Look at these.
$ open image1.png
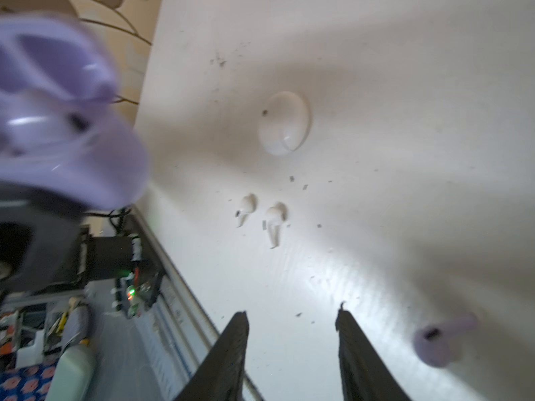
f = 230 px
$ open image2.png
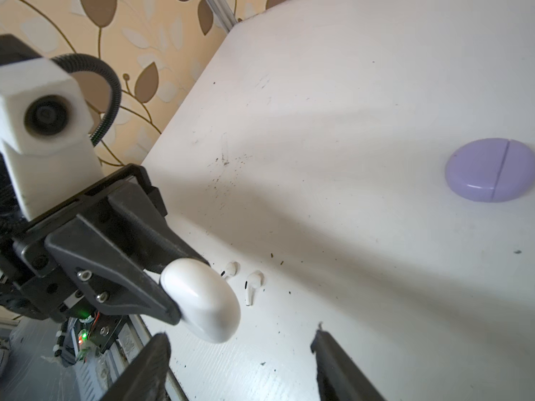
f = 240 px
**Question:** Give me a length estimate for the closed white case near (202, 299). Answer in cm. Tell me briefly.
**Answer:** around 4.5 cm

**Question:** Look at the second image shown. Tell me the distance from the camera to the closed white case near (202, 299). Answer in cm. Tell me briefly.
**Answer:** Maybe 11.3 cm.

